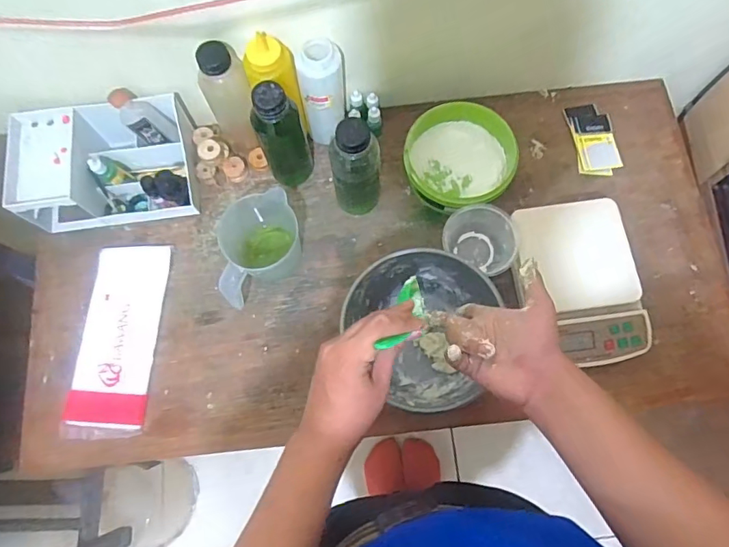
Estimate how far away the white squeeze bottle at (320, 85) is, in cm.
69.5
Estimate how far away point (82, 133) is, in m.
0.68
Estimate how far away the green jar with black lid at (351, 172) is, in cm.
66.6
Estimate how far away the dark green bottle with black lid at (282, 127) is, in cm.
68.0
